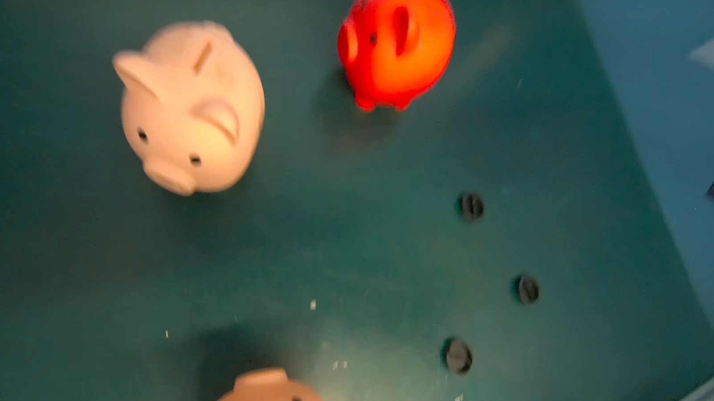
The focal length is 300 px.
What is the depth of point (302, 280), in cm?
29.3
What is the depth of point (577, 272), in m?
0.403
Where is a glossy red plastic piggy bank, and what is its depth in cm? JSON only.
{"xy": [397, 33], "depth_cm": 27.3}
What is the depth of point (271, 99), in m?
0.320
